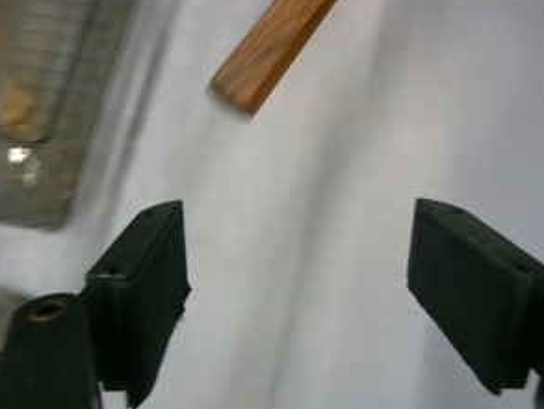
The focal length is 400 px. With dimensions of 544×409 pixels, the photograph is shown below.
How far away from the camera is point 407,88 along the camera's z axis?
0.18m

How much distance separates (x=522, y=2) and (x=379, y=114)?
8.2 cm

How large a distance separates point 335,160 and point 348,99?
3.0cm

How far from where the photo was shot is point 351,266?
0.562ft

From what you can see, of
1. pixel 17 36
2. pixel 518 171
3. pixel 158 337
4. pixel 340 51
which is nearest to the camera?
pixel 158 337

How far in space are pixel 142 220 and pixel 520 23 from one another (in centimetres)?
18.6

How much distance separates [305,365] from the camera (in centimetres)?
16.7

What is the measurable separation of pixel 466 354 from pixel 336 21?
0.535 feet

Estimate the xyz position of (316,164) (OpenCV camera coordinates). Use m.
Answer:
(0.020, -0.018, 0.181)

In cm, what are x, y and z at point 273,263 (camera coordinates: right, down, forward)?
(0.1, 2.6, 17.7)

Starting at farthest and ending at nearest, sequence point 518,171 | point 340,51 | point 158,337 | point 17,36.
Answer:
point 340,51 > point 518,171 > point 17,36 > point 158,337

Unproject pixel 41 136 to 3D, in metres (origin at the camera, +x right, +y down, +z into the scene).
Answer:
(-0.097, -0.028, 0.166)

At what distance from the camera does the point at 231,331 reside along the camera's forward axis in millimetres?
174

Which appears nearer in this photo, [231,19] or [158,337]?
[158,337]

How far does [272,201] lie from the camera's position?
18.2 cm

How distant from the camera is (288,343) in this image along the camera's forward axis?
0.17m

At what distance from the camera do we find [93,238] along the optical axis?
0.629ft

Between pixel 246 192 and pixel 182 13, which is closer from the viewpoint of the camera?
pixel 246 192

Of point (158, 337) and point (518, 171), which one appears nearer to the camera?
point (158, 337)

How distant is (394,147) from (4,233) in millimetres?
194

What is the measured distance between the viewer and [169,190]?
19.0 cm

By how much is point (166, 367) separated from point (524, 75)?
0.660ft

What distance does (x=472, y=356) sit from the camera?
78 mm
